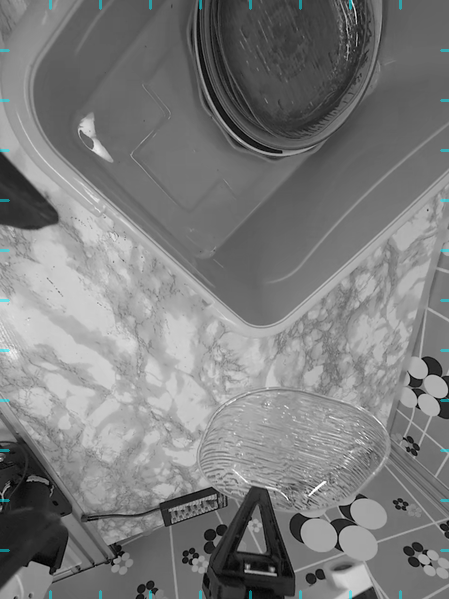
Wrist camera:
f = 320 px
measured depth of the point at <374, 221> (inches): 12
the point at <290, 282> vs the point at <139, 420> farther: point at <139, 420>
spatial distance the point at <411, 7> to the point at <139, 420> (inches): 24
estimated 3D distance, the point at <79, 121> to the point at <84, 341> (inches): 10
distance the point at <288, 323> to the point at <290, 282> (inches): 2
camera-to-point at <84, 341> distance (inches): 18
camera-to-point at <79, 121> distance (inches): 15
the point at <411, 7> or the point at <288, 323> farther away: point at <411, 7>
